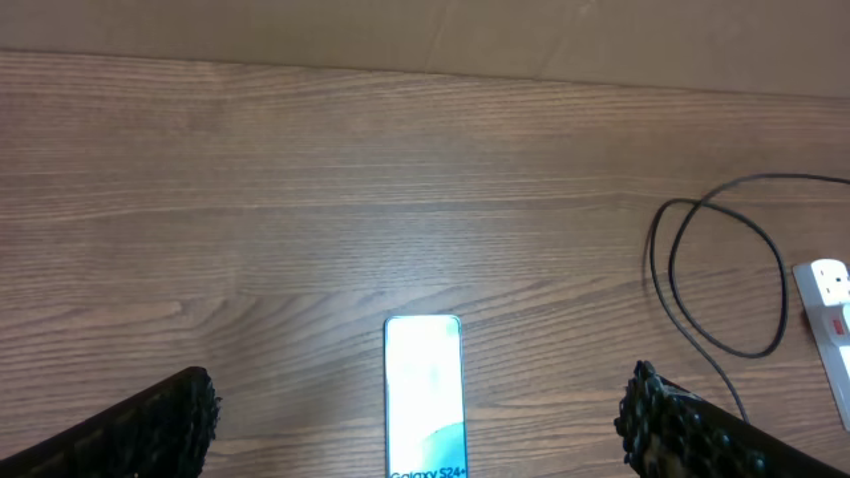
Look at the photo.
For the fingertips to be even with the phone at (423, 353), the arm must advance 26 cm.
